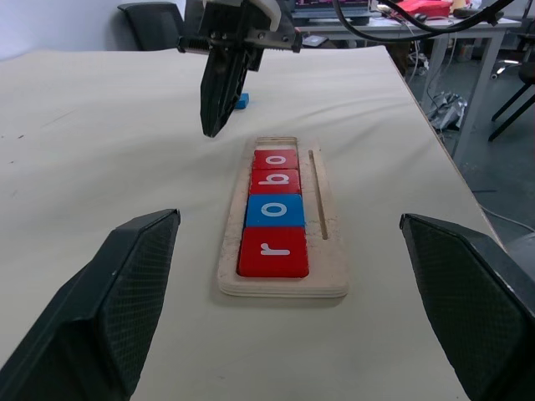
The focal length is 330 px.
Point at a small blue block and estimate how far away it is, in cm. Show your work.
Position in the image: (268, 210)
Edges: (247, 210), (303, 210)
Size in pixels = 303 − 247 = 56 px
Real size ≈ 3.3 cm
Distance = focal length × real size ÷ size in pixels = 330 × 3.3 ÷ 56 = 19.4 cm
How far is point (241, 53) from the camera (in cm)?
23.5
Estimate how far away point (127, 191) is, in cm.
23.4
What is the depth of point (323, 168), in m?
0.251
